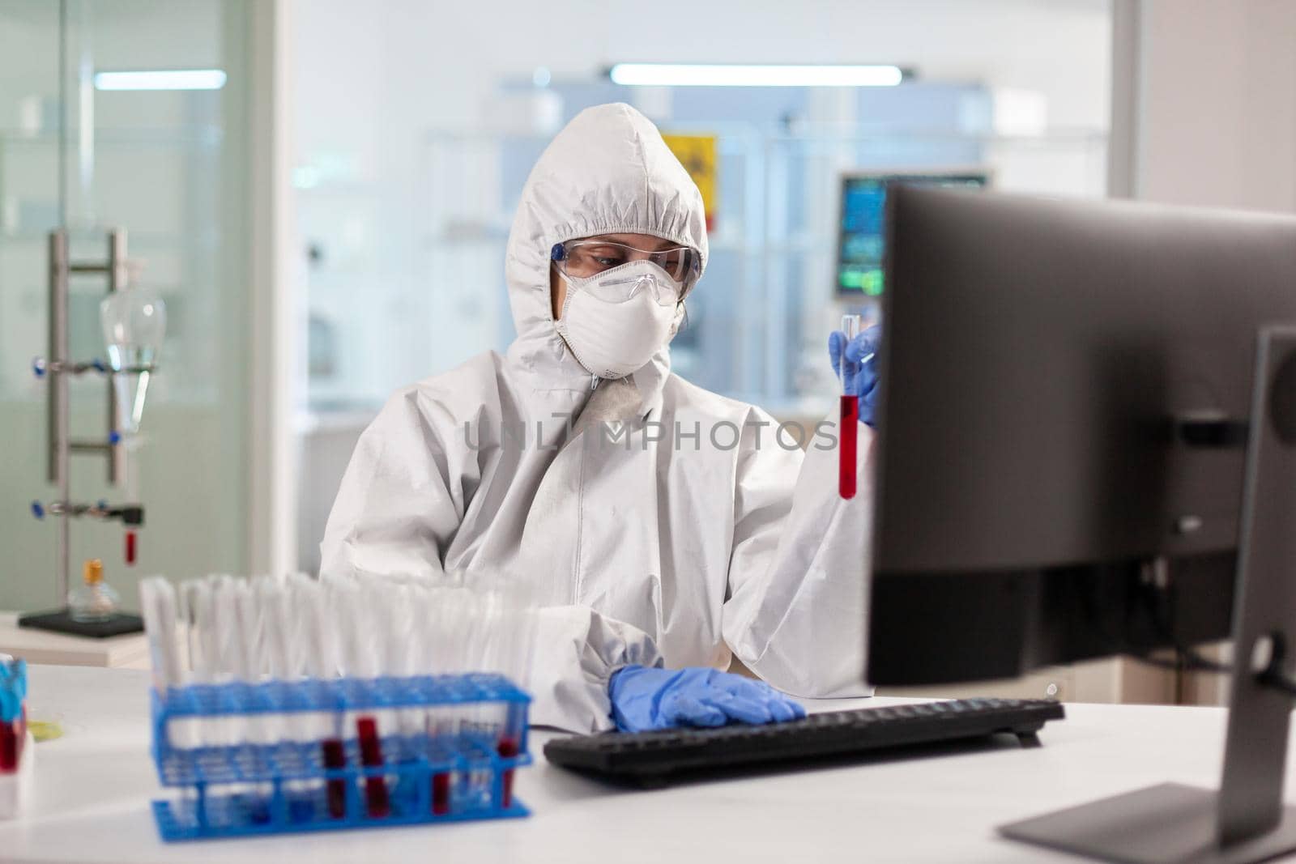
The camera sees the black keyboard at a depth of 1.5m.
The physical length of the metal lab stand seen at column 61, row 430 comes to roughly 0.6m.
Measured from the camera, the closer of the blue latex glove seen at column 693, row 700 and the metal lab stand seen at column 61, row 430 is the blue latex glove.
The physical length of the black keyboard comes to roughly 0.4m.
